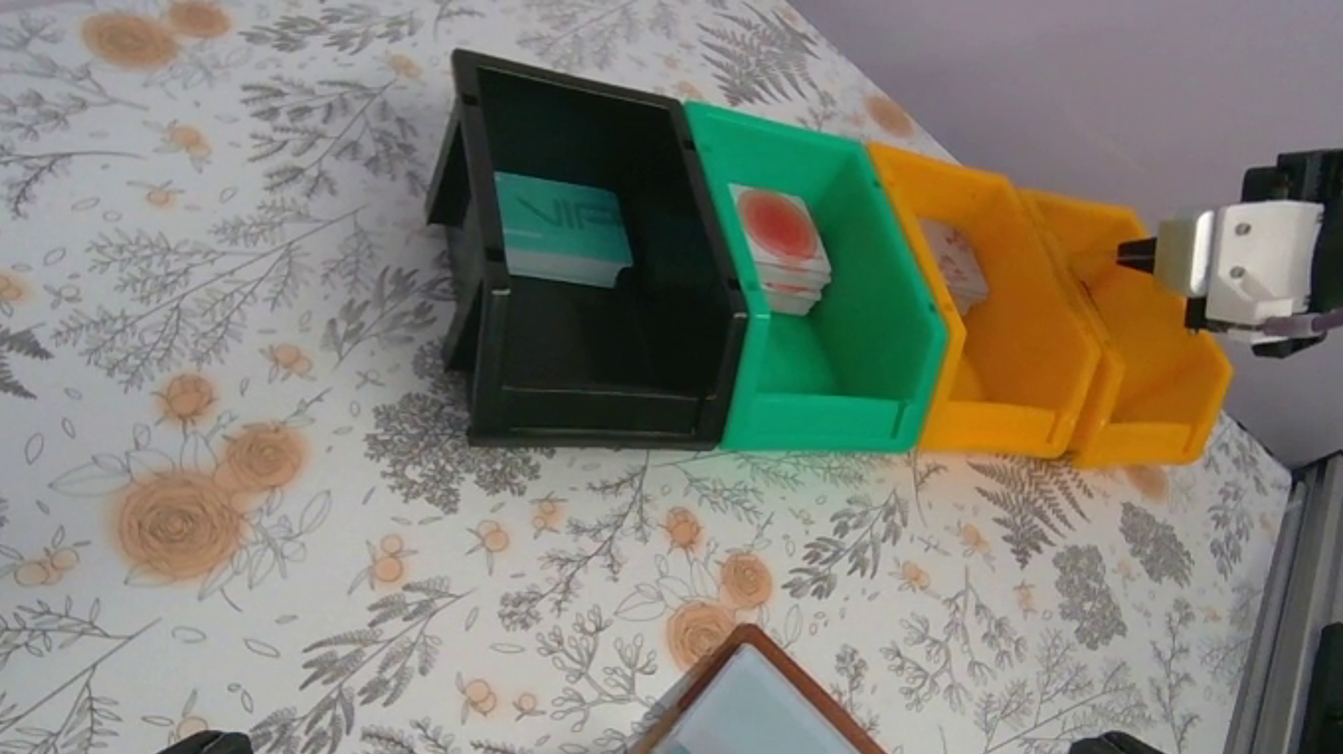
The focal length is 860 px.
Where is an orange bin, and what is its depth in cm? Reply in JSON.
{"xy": [1165, 371], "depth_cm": 57.2}
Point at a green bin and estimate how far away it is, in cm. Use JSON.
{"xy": [839, 367], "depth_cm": 49.5}
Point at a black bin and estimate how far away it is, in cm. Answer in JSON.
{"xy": [600, 365], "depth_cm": 43.8}
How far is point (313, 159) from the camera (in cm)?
42.8
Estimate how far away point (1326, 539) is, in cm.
63.4
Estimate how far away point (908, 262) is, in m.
0.45
